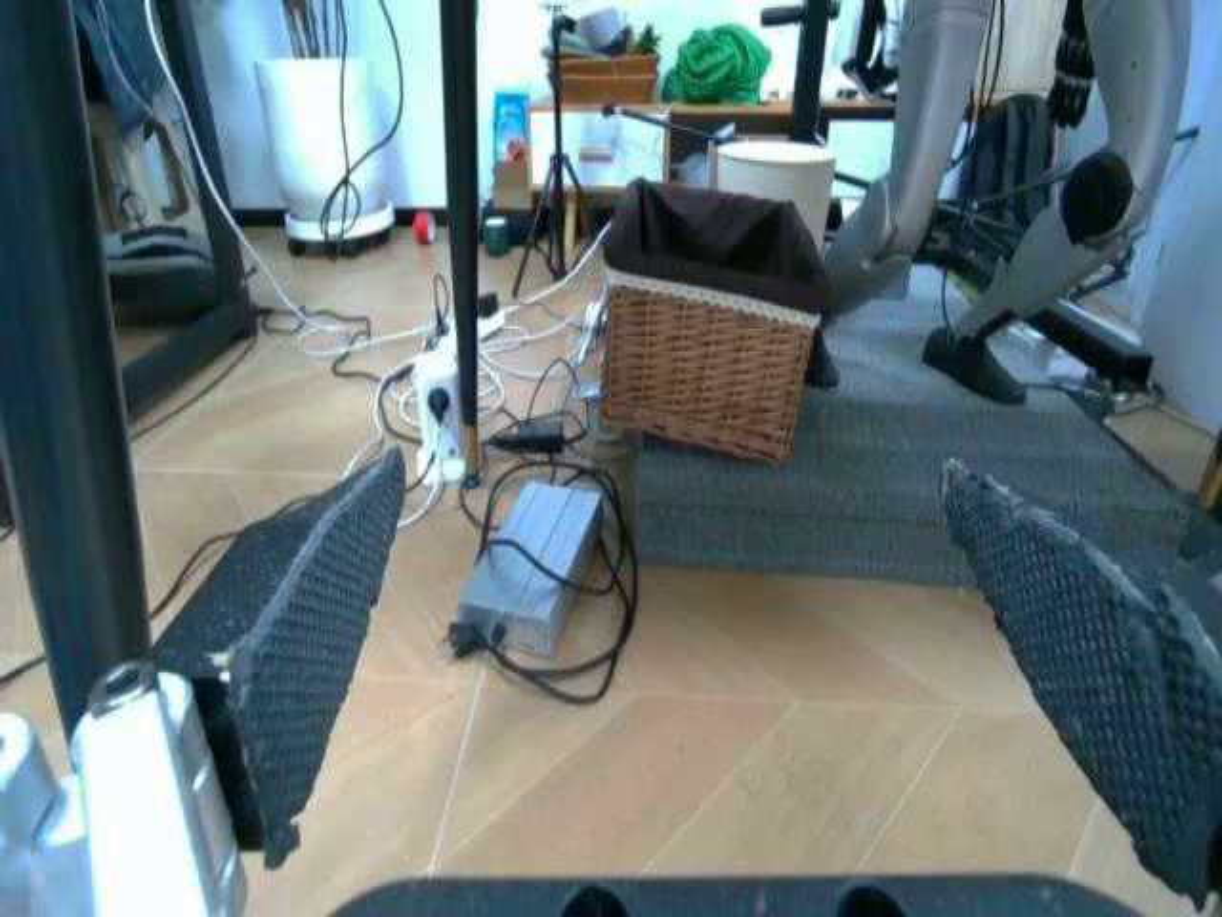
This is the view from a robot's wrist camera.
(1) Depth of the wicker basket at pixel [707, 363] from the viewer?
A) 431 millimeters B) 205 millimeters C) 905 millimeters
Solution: C
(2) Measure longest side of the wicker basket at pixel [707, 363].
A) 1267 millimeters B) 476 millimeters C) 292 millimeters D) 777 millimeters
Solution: C
